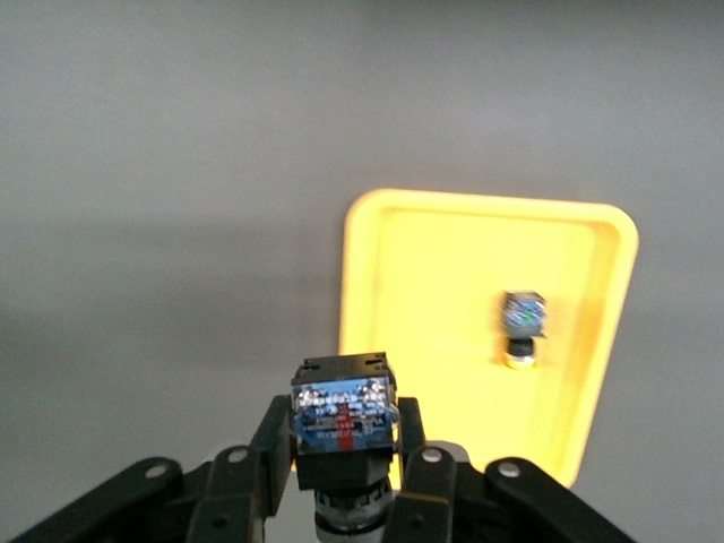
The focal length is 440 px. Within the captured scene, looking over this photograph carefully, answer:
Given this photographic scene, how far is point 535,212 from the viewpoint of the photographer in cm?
39.3

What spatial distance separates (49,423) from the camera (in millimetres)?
511

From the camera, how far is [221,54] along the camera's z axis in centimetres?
38.3

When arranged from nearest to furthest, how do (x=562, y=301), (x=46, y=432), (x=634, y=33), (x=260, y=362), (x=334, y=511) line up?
1. (x=334, y=511)
2. (x=634, y=33)
3. (x=562, y=301)
4. (x=260, y=362)
5. (x=46, y=432)

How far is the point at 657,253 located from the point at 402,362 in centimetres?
27.7

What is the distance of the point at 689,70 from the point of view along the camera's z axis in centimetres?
37.6

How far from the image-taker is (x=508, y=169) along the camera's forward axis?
406 millimetres

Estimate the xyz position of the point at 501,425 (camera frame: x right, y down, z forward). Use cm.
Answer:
(15.4, 17.2, 49.2)

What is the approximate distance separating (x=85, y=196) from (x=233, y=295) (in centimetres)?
17.2

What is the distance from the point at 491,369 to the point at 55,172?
482 mm

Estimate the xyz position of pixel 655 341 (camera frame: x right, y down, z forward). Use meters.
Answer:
(0.305, 0.071, 0.456)

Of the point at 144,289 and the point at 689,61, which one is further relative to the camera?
the point at 144,289

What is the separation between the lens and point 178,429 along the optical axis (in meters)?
0.509

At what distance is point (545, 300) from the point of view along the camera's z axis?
1.453 feet

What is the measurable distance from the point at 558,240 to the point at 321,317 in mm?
248

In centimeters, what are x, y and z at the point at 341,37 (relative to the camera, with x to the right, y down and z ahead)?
(-2.1, -20.3, 37.6)

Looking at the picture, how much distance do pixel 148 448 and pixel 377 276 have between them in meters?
0.349

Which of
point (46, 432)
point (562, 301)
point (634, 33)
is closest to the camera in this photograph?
point (634, 33)

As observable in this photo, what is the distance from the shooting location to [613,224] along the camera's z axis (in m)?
0.392

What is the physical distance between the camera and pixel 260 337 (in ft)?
1.538

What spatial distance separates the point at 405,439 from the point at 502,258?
1.088 ft

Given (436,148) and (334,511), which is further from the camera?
(436,148)

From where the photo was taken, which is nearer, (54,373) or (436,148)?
(436,148)
